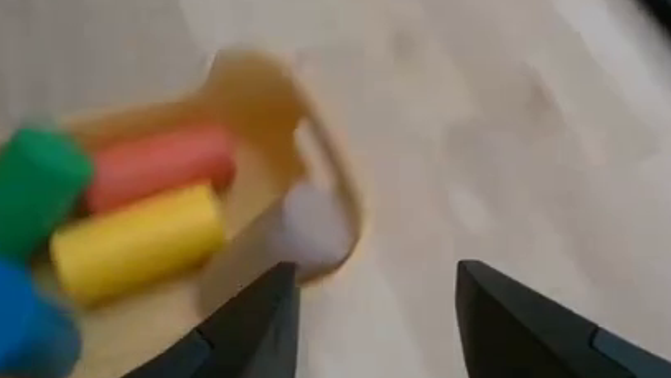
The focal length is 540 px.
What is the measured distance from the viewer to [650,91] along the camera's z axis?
0.331 metres

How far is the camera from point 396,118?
0.928 feet

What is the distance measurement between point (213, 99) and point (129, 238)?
6.6cm

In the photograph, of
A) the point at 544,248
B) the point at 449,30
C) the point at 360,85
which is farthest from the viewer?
the point at 449,30

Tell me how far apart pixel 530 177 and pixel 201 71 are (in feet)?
0.588

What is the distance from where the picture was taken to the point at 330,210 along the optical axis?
0.182 metres

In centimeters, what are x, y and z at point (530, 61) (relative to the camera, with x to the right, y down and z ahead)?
(11.7, -7.6, 32.2)

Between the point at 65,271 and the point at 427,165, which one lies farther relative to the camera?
the point at 427,165

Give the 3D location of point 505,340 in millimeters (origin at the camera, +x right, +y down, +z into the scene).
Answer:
(26, 23, 81)

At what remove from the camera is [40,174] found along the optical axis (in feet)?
0.583

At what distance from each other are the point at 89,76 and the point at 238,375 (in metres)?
0.234

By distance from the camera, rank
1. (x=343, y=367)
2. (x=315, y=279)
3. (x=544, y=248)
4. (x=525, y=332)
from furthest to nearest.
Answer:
(x=544, y=248) → (x=343, y=367) → (x=315, y=279) → (x=525, y=332)

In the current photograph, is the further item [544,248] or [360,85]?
[360,85]

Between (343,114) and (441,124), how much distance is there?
5.3cm

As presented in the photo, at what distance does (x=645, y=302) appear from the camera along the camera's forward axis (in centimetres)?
26.1

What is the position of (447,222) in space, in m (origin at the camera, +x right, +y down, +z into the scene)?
(0.054, 0.016, 0.260)

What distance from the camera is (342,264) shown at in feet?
0.578

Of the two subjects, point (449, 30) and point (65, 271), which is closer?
point (65, 271)

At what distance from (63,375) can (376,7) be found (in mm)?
250

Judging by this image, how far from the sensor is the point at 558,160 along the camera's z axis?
291mm

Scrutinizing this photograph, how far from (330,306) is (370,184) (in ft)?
0.212

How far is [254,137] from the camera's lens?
227mm

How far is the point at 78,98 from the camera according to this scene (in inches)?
9.87
